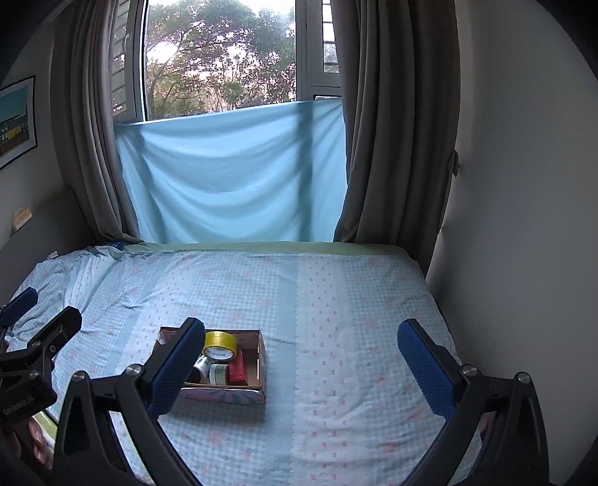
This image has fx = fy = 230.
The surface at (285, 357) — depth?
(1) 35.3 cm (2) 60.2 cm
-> 2
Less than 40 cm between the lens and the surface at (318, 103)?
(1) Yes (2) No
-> 2
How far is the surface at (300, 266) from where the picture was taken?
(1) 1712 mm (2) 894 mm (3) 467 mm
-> 2
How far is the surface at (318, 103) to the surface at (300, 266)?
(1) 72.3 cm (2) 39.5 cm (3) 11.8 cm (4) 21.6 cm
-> 1
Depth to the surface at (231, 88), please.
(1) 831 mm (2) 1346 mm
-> 1
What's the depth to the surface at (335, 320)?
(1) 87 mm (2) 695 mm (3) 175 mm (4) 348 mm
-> 2
